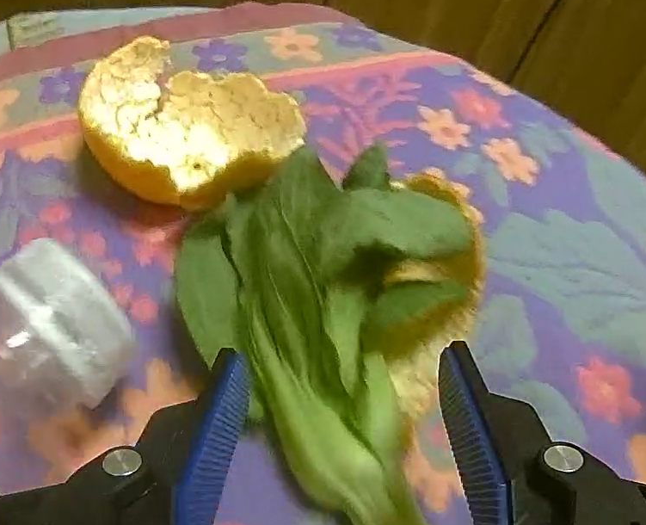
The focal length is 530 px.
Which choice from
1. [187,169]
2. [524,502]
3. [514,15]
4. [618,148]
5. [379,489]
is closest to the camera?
[524,502]

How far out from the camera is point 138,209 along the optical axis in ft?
0.59

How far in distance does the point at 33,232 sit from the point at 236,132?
81 millimetres

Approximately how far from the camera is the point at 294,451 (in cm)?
13.0

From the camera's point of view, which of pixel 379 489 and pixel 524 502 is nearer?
pixel 524 502

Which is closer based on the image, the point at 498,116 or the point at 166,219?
the point at 166,219

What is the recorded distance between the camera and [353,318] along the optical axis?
134mm

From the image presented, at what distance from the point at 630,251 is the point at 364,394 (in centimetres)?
15.8

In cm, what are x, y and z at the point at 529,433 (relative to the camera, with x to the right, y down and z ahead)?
(3.6, 3.1, 8.6)

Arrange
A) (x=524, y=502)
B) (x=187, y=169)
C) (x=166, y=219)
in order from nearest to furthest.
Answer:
(x=524, y=502) → (x=187, y=169) → (x=166, y=219)

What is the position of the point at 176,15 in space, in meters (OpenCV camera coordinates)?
(-0.080, -0.131, 0.254)

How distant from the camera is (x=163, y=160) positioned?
0.519 feet

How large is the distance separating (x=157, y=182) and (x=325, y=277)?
0.219ft

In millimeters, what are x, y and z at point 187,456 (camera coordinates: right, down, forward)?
(-23, 33, 83)

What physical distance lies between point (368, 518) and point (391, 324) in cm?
5.1

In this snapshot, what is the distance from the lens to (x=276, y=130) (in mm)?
171

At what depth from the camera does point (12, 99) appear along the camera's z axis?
7.98 inches

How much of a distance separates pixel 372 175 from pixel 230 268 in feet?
0.16

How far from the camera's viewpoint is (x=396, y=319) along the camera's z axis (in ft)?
0.45

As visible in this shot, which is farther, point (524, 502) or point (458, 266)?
point (458, 266)

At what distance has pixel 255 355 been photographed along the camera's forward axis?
139 millimetres

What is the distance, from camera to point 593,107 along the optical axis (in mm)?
703
